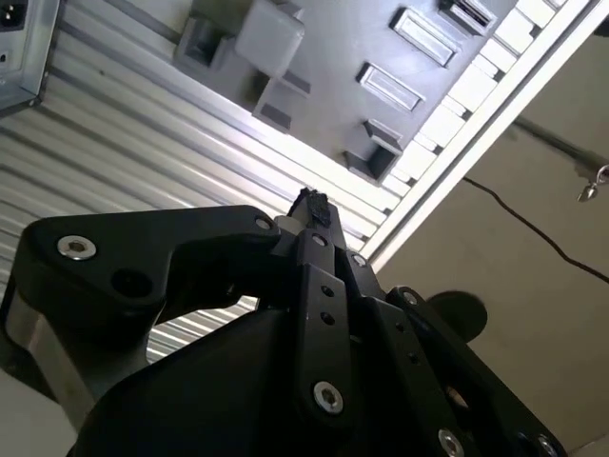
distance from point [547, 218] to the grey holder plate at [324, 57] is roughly 135cm
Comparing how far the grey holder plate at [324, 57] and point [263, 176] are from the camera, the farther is point [263, 176].
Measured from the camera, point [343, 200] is 39cm away.
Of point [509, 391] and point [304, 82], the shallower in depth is point [509, 391].
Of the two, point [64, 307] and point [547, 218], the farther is point [547, 218].
